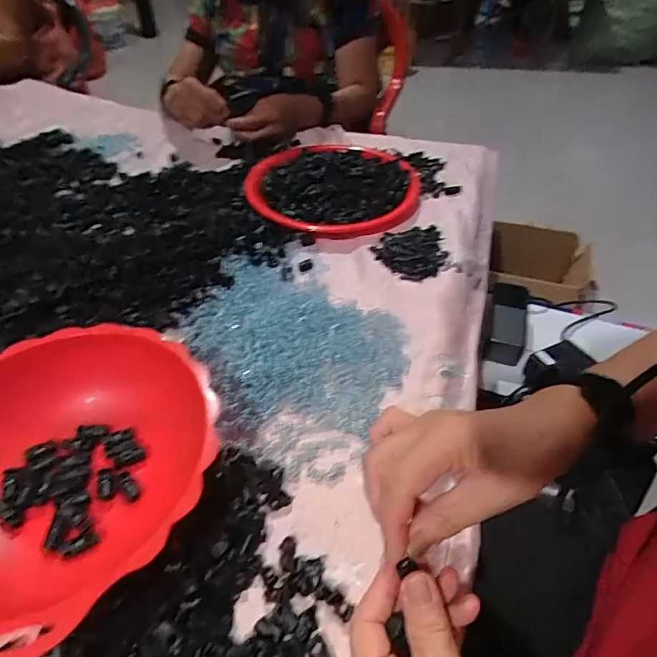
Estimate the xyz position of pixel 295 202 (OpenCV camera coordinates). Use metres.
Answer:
(-0.047, -0.182, 0.674)

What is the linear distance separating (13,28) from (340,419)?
131.6cm

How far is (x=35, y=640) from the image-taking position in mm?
265

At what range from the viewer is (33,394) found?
415 millimetres

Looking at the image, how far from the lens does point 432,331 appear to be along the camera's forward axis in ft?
1.675

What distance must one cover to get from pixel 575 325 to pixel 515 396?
189 mm

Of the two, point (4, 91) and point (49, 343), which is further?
point (4, 91)

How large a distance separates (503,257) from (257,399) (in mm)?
970

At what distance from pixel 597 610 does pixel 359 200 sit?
1.774ft

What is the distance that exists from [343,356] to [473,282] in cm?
21.6

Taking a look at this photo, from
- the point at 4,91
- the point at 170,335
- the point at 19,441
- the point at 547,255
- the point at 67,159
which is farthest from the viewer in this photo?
the point at 547,255

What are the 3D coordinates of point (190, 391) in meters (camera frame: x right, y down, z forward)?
(-0.124, 0.057, 0.417)

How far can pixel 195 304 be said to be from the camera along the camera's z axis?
21.35 inches

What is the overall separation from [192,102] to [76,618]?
0.763 m

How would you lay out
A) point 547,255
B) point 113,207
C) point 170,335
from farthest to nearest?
point 547,255
point 113,207
point 170,335

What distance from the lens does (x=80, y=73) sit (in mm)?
1341

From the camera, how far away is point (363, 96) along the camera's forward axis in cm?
98.0

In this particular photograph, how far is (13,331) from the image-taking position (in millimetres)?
523

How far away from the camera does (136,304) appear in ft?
1.760

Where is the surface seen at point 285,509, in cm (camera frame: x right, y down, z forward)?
(-3.6, 15.0, 38.5)

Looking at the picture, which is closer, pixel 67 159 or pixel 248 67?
pixel 67 159

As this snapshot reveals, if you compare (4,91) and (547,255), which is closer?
(4,91)

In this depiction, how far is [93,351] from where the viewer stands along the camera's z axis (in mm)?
427
